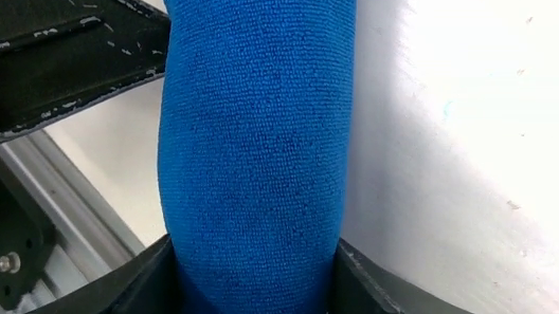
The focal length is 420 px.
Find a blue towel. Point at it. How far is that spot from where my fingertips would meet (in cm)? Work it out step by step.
Where the fingertips would meet: at (252, 243), depth ≈ 14.9 cm
Blue towel: at (258, 92), depth ≈ 10.9 cm
Ahead = object depth - fingertip depth = 10.9 - 14.9 = -4.0 cm
Right of the fingertips ≈ 0.2 cm
Down from the fingertips ≈ -4.4 cm
Total distance = √(ahead² + right² + down²) = √((-4.0)² + 0.2² + (-4.4)²) = 5.9 cm
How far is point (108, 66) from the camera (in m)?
0.136
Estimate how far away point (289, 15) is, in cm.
11.0
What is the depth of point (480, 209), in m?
0.143
